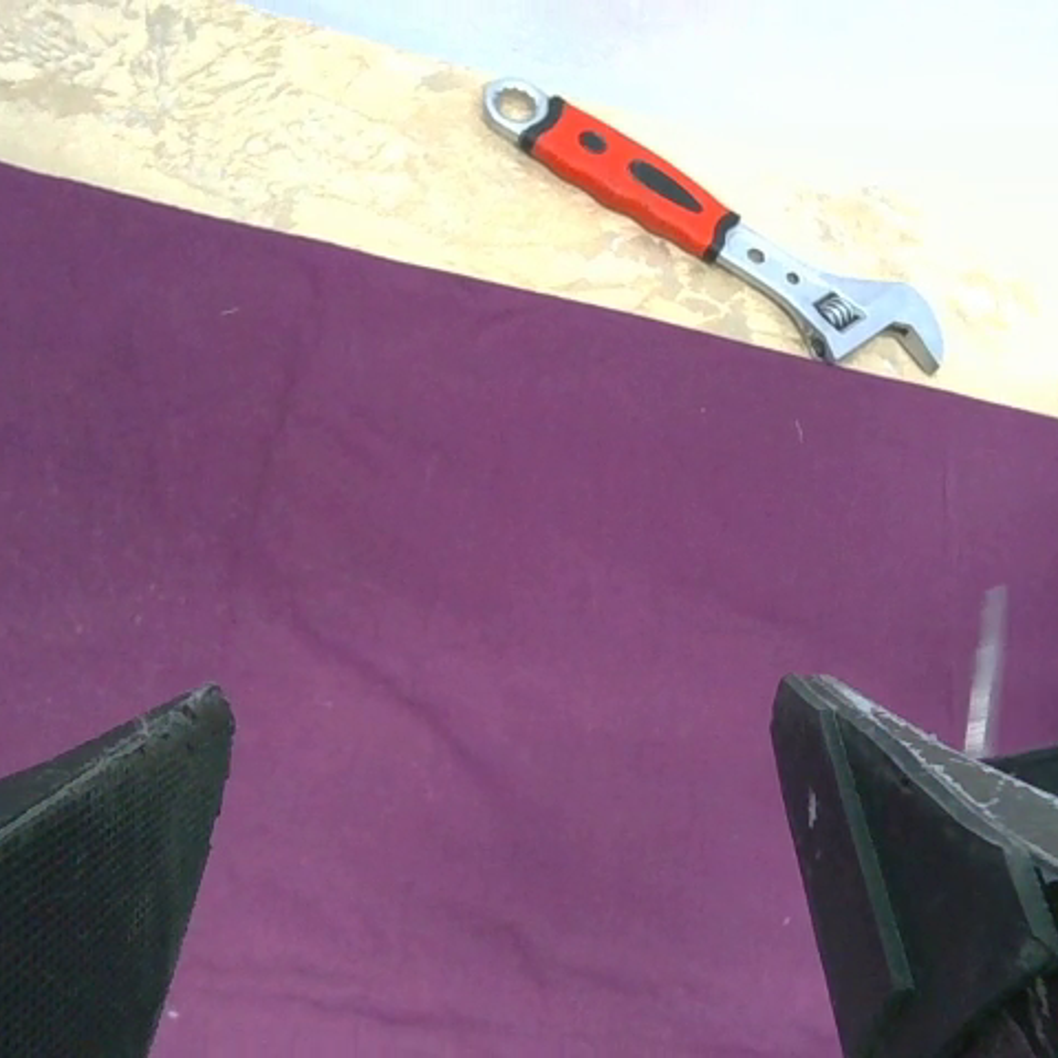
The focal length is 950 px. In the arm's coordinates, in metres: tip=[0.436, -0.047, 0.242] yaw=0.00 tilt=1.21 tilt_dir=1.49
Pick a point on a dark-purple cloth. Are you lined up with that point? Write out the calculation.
Dark-purple cloth: pixel (82, 450)
Going straight down, the gripper lands at: (410, 805)
Gap right in the image ≈ -0.134 m
Gap up in the image ≈ 0.128 m
Image right, in the arm's axes = (cos(yaw), sin(yaw)) = (cos(0.00), sin(0.00)) = (1.000, 0.000)
Image up, in the arm's axes = (-sin(yaw), cos(yaw)) = (0.000, 1.000)
Move = gap right × image right + gap up × image up = -0.134 × (1.000, 0.000) + 0.128 × (0.000, 1.000) = (-0.134, 0.128) m
Goal = tip + move = (0.436, -0.047) + (-0.134, 0.128) = (0.302, 0.081) m
Length of the move = √((-0.134)² + 0.128²) = 0.185 m
Lined up (within 0.02 m)? 0.185 ≥ 0.02, so no
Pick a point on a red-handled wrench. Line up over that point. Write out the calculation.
Red-handled wrench: pixel (843, 307)
Going straight down, the gripper lands at: (410, 805)
Gap right in the image ≈ 0.191 m
Gap up in the image ≈ 0.235 m
Image right, in the arm's axes = (cos(yaw), sin(yaw)) = (cos(0.00), sin(0.00)) = (1.000, 0.000)
Image up, in the arm's axes = (-sin(yaw), cos(yaw)) = (0.000, 1.000)
Move = gap right × image right + gap up × image up = 0.191 × (1.000, 0.000) + 0.235 × (0.000, 1.000) = (0.191, 0.235) m
Goal = tip + move = (0.436, -0.047) + (0.191, 0.235) = (0.627, 0.188) m
Length of the move = √(0.191² + 0.235²) = 0.303 m
Lined up to begin with (within 0.02 m)? 0.303 ≥ 0.02, so no
